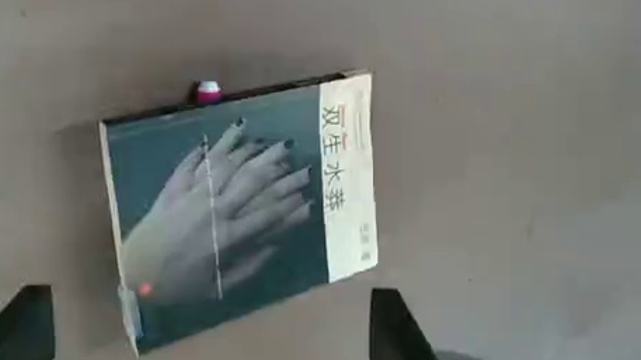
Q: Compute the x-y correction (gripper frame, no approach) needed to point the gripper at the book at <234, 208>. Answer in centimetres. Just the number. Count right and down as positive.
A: [-0.2, 4.0]
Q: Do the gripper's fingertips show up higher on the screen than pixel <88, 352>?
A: yes
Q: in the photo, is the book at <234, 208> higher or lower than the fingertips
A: higher
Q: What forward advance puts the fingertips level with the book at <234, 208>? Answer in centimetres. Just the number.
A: 22.2
